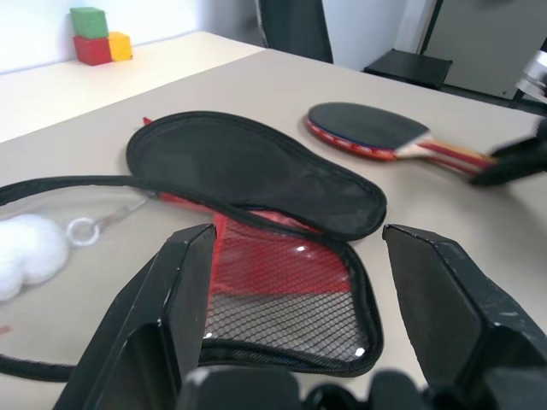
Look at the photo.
Q: Along the viewing direction, how far away is the spot at pixel <422, 353>?
A: 0.079 meters
Q: What's the depth to the spot at pixel <354, 301>?
A: 0.241 meters
Q: Measure the straight-line distance from the spot at pixel <315, 294> to the spot at pixel <356, 323>.
A: 0.035 meters
Q: What's the range from the camera to the spot at pixel <315, 294>?
A: 0.246 meters
Q: What's the 3D distance the spot at pixel <354, 301> to the spot at pixel <343, 193>?
A: 0.135 meters
Q: Is the spot at pixel <256, 265> less than 0.4 meters from the camera? Reply YES or NO.
A: YES
Q: Please compute the straight-line distance between the spot at pixel <390, 165> and the spot at pixel <256, 265>.
A: 0.235 meters
